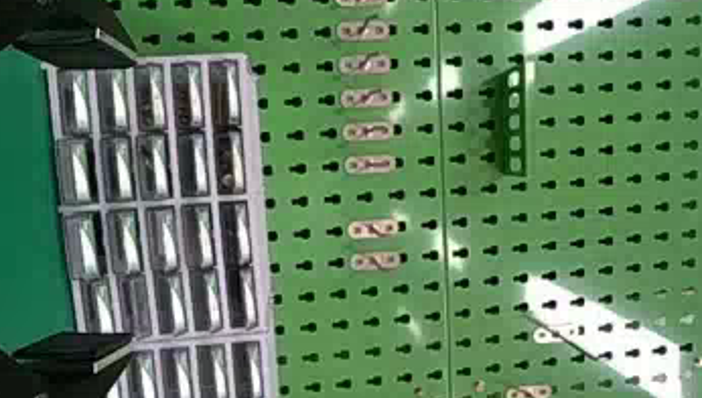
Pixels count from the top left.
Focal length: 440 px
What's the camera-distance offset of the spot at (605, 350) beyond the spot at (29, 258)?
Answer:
Approx. 358 mm
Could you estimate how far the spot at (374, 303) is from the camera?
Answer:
Approx. 753 mm
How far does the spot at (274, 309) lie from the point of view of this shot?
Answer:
Approx. 735 mm
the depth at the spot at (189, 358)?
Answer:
Approx. 551 mm
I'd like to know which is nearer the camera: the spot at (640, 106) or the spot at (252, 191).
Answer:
The spot at (252, 191)
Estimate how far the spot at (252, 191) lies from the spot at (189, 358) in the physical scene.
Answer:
Approx. 228 mm
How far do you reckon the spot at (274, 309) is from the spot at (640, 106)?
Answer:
Approx. 724 mm
